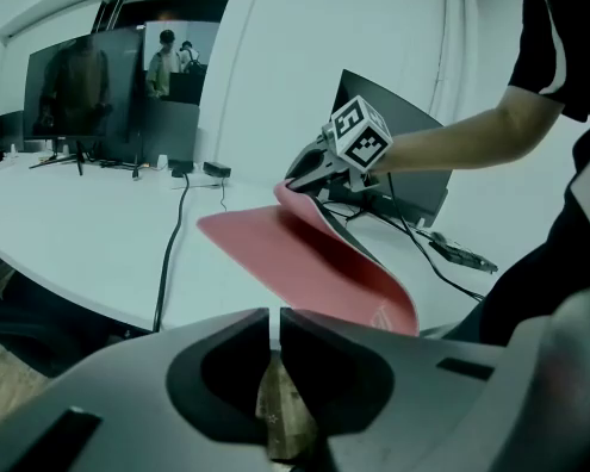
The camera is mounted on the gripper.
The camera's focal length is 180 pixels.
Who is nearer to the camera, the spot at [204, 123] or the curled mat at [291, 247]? The curled mat at [291, 247].
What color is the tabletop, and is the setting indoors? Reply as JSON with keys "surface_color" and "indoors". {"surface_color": "white", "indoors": true}
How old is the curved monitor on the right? I can't tell the monitor's age from a photo.
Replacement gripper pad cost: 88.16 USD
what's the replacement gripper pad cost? The replacement gripper pad costs 88.16 USD.
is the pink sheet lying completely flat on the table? No, it's bent and being held up.
